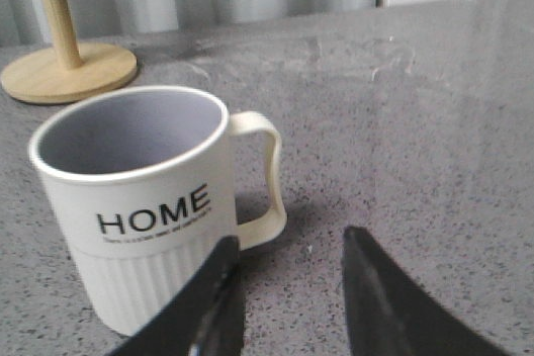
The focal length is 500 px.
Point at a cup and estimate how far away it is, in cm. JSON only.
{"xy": [131, 185], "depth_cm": 18.7}
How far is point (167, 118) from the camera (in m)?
0.26
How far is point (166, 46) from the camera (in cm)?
58.0
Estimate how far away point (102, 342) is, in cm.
23.5
